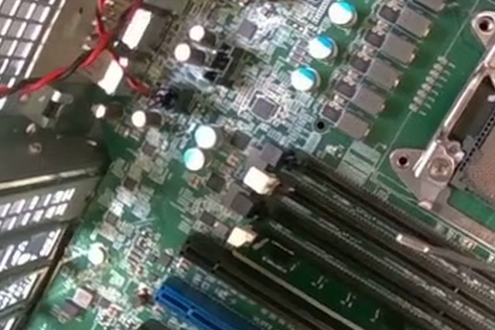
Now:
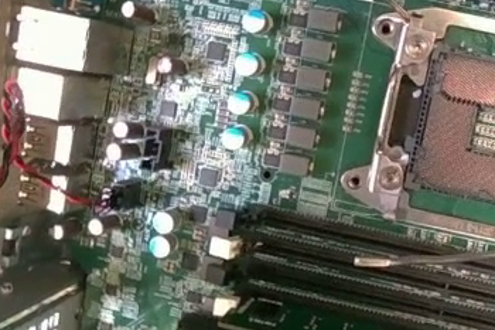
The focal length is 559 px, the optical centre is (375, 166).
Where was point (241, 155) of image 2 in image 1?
[302, 98]
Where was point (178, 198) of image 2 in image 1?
[226, 119]
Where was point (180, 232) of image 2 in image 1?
[216, 152]
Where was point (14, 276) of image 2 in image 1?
[45, 139]
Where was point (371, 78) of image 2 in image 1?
[454, 68]
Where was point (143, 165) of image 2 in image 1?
[206, 75]
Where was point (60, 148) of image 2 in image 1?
[131, 30]
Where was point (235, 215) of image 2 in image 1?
[281, 154]
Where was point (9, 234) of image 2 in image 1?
[56, 96]
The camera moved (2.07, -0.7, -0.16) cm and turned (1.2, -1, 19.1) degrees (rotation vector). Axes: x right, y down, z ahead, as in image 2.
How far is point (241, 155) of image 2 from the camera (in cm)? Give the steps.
Match in image 1: (302, 98)
Lens distortion: small
With the camera's turn undone = (302, 98) rotated by (-1.2, 1, -19.1) degrees = (296, 136)
Parallax in x = 296 - 241 = 55 px
Pixels from centre = 296 - 375 = -79 px
Depth = (focal length · move right - pixels from centre · move ahead) / parallax = (559 · 2.07 - (-79) · (-0.16)) / 55 = (1157.13 - 12.64) / 55 = 1144.49 / 55 = 20.8 cm
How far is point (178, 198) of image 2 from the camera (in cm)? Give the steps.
Match in image 1: (226, 119)
Lens distortion: small
With the camera's turn undone = (226, 119) rotated by (-1.2, 1, -19.1) degrees = (231, 180)
Parallax in x = 231 - 178 = 53 px
Pixels from centre = 231 - 375 = -144 px
Depth = (focal length · move right - pixels from centre · move ahead) / parallax = (559 · 2.07 - (-144) · (-0.16)) / 53 = (1157.13 - 23.04) / 53 = 1134.09 / 53 = 21.4 cm
